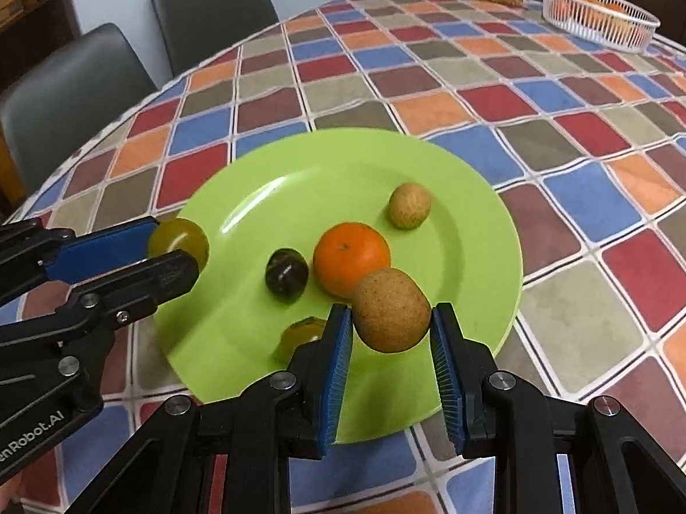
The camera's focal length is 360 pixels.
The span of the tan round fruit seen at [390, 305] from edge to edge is 2.6cm.
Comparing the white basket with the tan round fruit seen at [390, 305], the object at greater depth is the white basket.
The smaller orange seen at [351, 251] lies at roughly 17.4cm from the camera.
